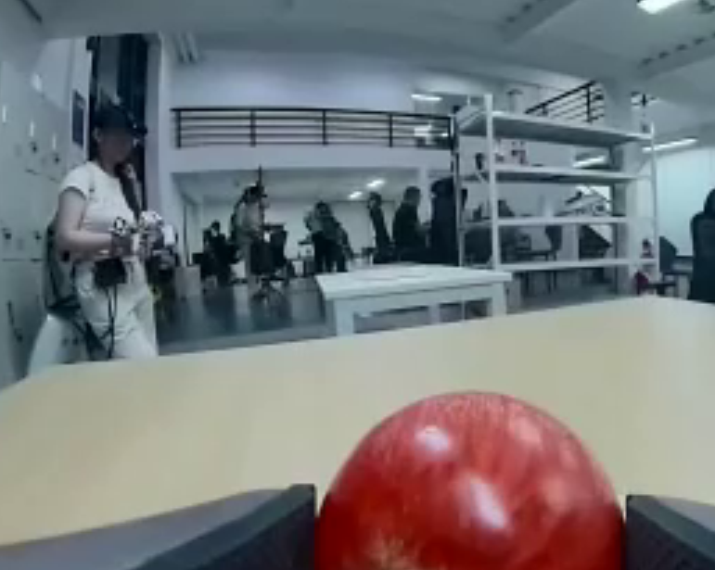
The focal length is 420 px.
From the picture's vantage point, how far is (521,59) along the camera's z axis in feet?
11.52

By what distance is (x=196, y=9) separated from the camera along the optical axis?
9.554 feet

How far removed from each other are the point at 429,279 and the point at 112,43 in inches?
276.49

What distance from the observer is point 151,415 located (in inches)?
14.71

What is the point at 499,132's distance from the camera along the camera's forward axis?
333.7 cm

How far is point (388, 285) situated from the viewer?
1232mm

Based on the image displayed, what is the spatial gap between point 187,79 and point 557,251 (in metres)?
5.92

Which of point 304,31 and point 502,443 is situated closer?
point 502,443

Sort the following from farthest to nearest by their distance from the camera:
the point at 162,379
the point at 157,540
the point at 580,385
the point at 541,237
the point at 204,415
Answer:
the point at 541,237 → the point at 162,379 → the point at 204,415 → the point at 580,385 → the point at 157,540

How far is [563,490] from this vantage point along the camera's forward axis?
0.07 m

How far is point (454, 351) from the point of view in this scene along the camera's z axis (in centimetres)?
46.9

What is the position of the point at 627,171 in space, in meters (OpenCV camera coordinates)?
(2.662, -1.202, 3.600)

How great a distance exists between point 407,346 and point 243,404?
21.8 cm

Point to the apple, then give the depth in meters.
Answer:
[474, 546], 0.065 meters

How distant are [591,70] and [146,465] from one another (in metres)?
4.73

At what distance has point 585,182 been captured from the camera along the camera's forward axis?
3363 mm

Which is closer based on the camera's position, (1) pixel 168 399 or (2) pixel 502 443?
(2) pixel 502 443

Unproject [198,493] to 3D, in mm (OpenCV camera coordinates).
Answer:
(-97, 120, 237)
